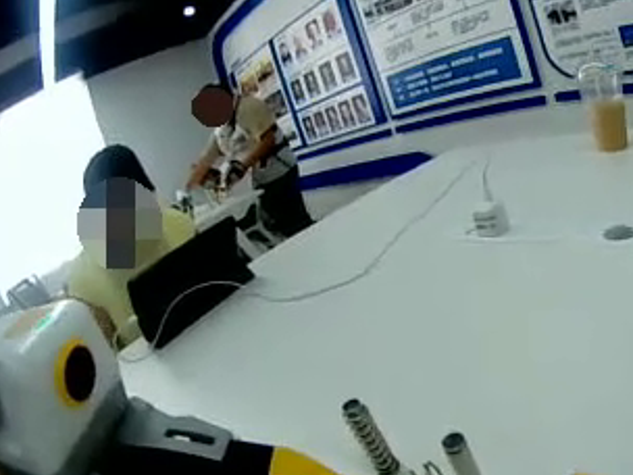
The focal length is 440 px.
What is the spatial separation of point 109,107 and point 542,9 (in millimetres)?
4219

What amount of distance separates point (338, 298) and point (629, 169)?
496 millimetres

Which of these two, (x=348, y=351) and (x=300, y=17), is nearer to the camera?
(x=348, y=351)

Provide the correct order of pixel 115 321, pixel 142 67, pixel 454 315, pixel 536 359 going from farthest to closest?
pixel 142 67
pixel 115 321
pixel 454 315
pixel 536 359

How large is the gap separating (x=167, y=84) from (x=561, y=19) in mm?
4142

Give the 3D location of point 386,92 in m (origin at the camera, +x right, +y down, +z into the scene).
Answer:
(0.446, -1.027, 2.975)

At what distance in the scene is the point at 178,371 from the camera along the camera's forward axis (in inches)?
21.68

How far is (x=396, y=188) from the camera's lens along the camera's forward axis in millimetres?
1009

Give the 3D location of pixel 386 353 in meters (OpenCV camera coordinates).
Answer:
(0.060, 0.103, 0.377)

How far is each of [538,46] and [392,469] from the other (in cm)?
229.5

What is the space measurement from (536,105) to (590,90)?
164.7cm

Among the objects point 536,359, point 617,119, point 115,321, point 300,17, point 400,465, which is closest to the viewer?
point 400,465

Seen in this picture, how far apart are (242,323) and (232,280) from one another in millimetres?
186

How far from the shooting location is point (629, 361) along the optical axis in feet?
0.737

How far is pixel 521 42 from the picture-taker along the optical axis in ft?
6.529

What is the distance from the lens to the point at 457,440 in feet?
0.572

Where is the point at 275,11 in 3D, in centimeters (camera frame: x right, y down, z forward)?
(-49.0, -197.6, 355.2)

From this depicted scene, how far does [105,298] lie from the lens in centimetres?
90.3

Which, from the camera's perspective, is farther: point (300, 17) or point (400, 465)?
point (300, 17)

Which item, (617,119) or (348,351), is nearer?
(348,351)

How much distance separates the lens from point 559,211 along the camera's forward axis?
0.512 m

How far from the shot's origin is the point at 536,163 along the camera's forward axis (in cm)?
78.5

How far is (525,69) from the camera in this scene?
2050 mm
